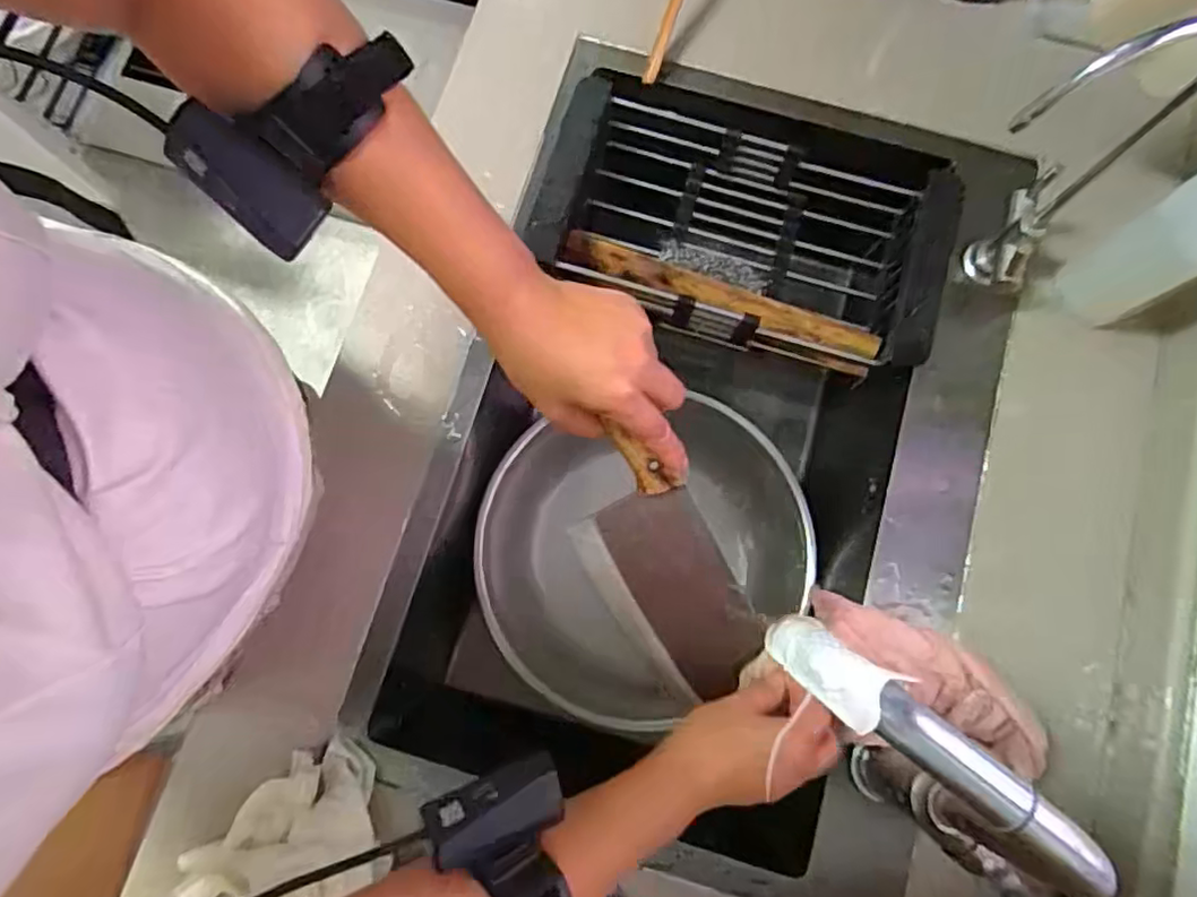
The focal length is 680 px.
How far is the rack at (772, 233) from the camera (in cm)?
65.5
